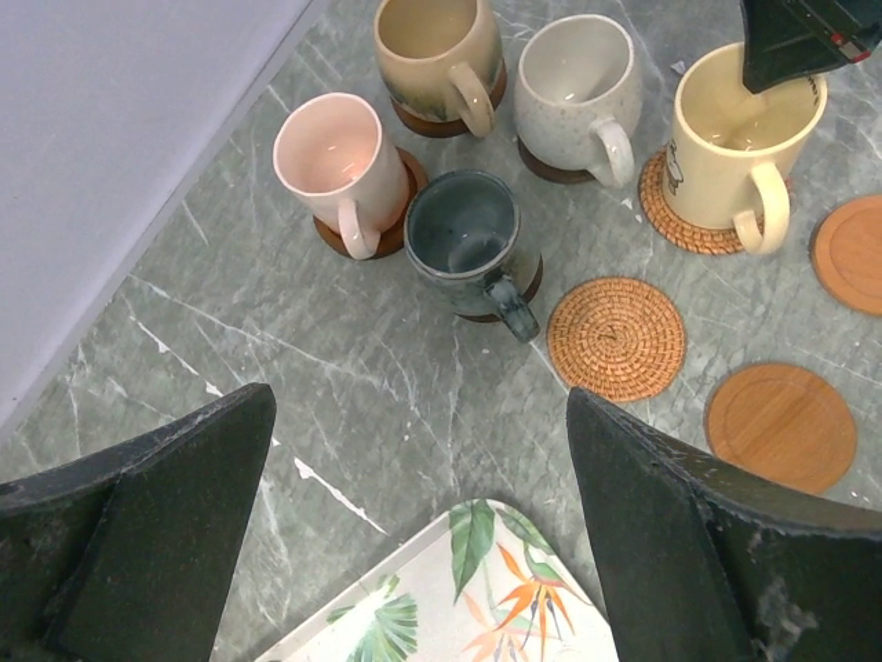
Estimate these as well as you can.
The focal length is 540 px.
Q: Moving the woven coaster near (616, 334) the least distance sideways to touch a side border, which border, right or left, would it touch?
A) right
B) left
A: A) right
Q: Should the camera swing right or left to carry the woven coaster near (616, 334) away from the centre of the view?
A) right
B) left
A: B) left
